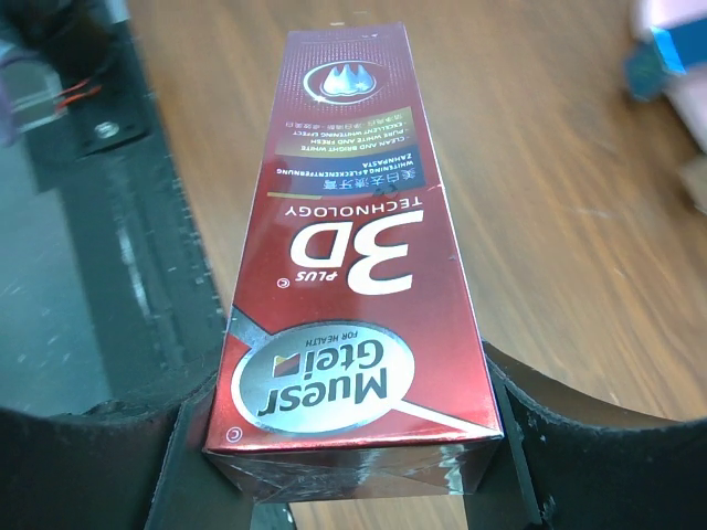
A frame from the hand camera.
depth reading for point (658, 193): 38.7 cm.
point (517, 261) z-depth: 38.1 cm.
Euclidean point (547, 253)–point (243, 223): 27.3 cm.
point (474, 221) distance from lens: 38.9 cm.
point (529, 42) distance from point (445, 207): 38.6 cm.
depth reading for point (243, 223): 39.6 cm.
dist point (658, 193) to point (517, 261): 14.4 cm.
